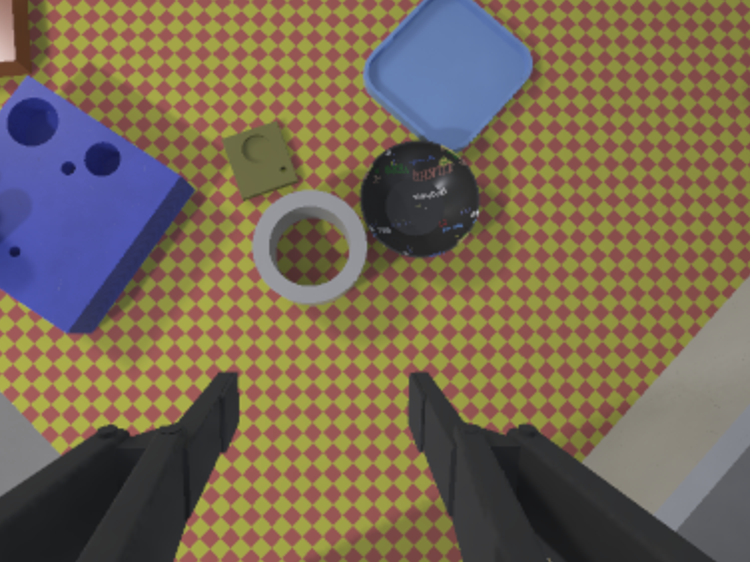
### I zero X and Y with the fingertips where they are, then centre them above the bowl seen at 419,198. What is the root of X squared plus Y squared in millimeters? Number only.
173

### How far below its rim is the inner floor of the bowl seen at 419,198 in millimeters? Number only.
30

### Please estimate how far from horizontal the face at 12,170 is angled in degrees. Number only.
0

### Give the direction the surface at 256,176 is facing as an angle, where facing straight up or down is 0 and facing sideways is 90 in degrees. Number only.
0

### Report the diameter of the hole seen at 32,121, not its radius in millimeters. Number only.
48

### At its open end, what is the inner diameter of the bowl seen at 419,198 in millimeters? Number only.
113

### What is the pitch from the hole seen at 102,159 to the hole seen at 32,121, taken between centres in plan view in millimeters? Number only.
76

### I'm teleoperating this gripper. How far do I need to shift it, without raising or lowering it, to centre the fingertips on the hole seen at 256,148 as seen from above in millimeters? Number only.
226

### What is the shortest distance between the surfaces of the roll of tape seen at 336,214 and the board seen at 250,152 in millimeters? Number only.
23

